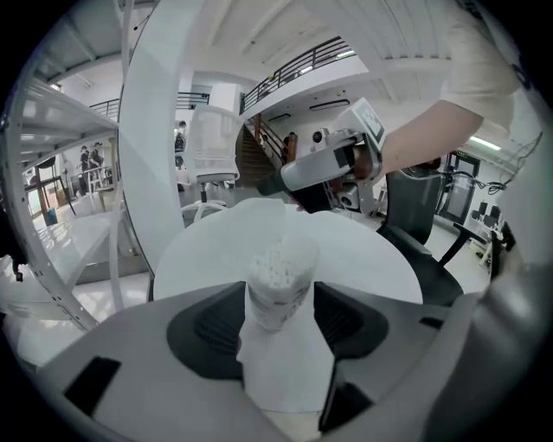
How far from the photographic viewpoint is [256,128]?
3.992 meters

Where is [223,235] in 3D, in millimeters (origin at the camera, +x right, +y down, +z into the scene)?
(-114, 32, 271)

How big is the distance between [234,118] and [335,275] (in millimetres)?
1156

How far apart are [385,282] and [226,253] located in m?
0.295

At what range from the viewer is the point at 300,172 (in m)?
0.118

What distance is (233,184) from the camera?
257.2 centimetres

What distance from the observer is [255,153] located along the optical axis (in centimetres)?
366.9

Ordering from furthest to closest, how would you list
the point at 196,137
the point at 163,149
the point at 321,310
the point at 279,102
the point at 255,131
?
the point at 255,131, the point at 279,102, the point at 196,137, the point at 163,149, the point at 321,310

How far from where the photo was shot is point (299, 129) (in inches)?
150.23

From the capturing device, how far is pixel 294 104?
10.535ft

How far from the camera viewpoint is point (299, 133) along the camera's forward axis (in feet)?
12.640

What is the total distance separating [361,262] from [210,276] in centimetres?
27.2

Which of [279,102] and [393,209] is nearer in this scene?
[393,209]

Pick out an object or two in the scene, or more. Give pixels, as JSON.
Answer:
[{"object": "container", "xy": [279, 277]}]

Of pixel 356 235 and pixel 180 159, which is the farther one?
pixel 180 159

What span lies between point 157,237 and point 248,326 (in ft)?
2.131

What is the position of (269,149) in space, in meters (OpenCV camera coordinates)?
(-0.232, -2.386, 4.009)

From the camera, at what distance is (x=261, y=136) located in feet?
13.466
